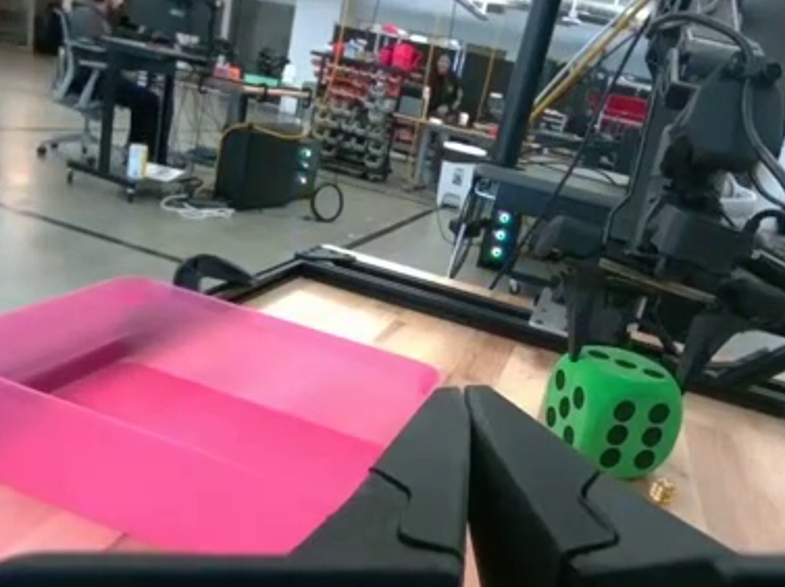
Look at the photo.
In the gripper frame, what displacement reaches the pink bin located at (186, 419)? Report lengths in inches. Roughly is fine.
It's 6in left, 7in down and 12in forward.
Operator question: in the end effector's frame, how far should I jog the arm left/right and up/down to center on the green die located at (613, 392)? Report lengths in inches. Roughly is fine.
Move 5in right and 6in down.
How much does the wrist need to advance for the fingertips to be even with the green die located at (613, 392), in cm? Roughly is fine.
29cm more.
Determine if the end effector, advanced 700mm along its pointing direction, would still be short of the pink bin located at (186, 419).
No.
